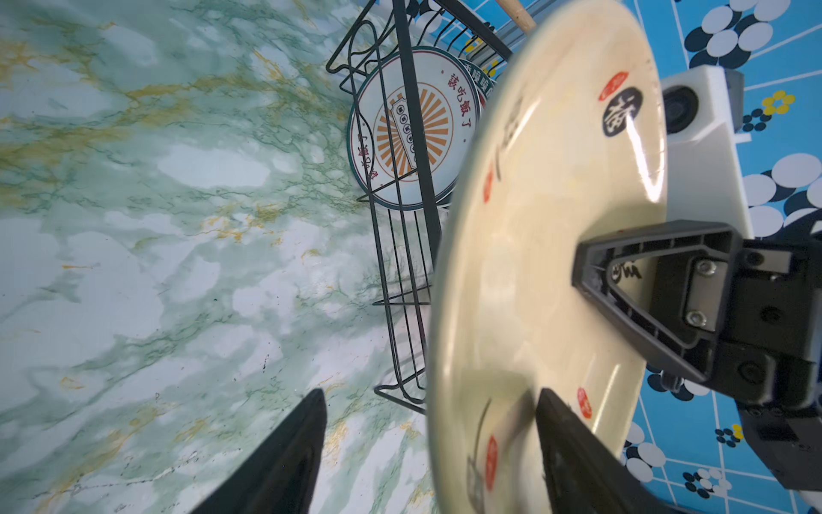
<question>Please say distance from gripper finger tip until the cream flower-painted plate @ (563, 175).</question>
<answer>3.3 in</answer>
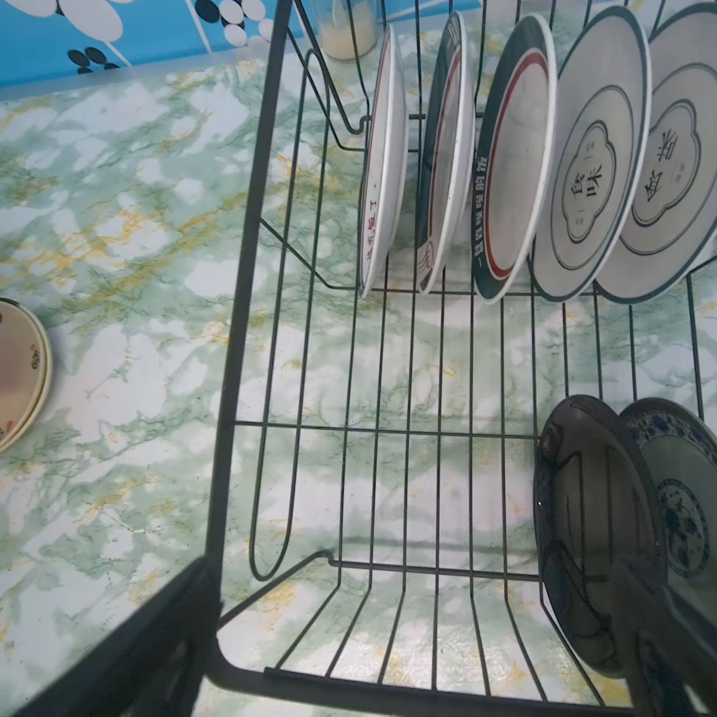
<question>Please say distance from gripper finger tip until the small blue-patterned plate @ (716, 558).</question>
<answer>8.4 in</answer>
